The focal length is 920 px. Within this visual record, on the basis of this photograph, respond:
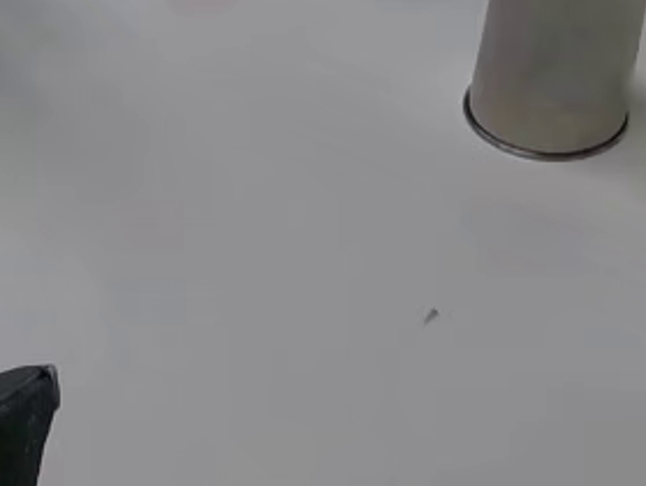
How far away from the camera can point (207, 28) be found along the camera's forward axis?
373 mm

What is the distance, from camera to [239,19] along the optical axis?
0.377 metres

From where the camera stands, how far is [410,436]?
0.226 meters

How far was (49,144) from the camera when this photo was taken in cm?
31.9

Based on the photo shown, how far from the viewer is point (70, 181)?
305 mm

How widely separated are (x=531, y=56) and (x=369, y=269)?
0.084 m

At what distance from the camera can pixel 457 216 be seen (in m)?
0.290

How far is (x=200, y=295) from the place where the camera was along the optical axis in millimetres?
265

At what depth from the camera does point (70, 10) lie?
0.385 meters

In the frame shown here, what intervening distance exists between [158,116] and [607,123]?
154 mm

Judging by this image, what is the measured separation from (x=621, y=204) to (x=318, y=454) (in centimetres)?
13.5

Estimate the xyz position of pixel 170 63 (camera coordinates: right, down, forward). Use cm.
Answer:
(-5.9, -6.9, 35.5)

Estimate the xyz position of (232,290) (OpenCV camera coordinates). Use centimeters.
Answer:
(-2.7, 1.4, 26.6)

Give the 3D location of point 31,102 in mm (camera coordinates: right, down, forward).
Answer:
(-109, -52, 338)

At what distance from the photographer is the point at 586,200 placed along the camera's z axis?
0.296 metres
